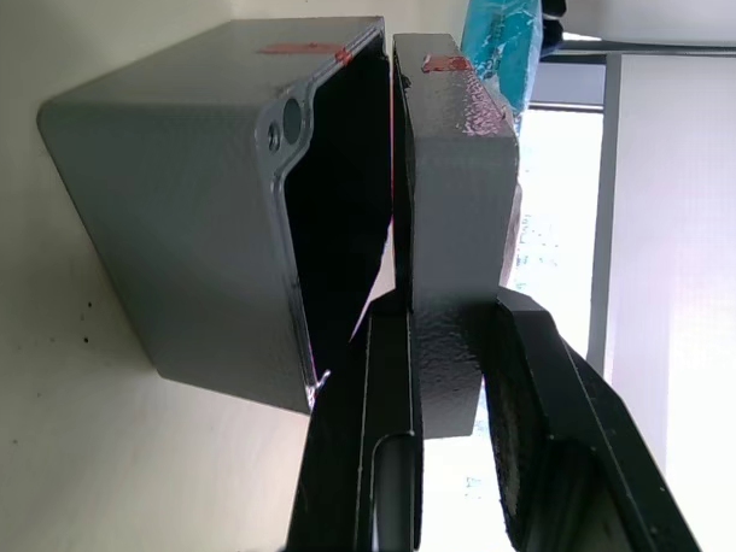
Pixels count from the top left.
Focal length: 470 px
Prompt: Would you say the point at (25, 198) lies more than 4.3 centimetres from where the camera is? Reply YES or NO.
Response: YES

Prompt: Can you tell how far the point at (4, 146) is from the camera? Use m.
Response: The point at (4, 146) appears at a camera distance of 0.069 metres.

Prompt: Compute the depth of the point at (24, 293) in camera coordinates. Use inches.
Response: The z-distance from the camera to the point at (24, 293) is 3.0 inches.

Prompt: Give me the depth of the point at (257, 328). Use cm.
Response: The range from the camera to the point at (257, 328) is 9.0 centimetres.

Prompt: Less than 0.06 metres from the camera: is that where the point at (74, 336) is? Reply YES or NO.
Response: NO

